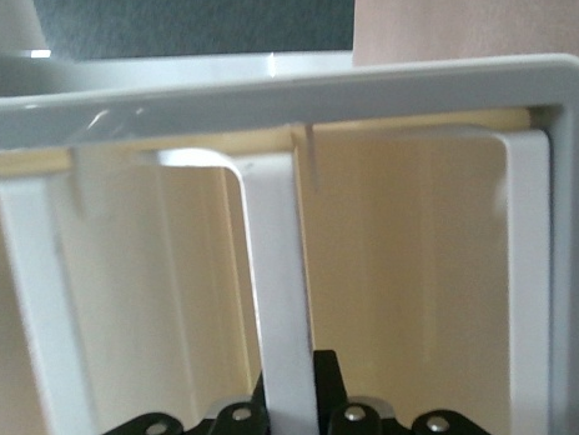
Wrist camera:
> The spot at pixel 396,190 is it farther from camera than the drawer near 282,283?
Yes.
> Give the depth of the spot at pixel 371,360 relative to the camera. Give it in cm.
Approx. 25.4 cm.
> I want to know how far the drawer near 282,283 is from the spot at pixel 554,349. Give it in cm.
Approx. 8.1 cm.
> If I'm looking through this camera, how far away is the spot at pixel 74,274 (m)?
Approx. 0.135 m.
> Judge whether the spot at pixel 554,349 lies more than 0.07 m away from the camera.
Yes.
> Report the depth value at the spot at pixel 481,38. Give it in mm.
Approx. 208 mm.
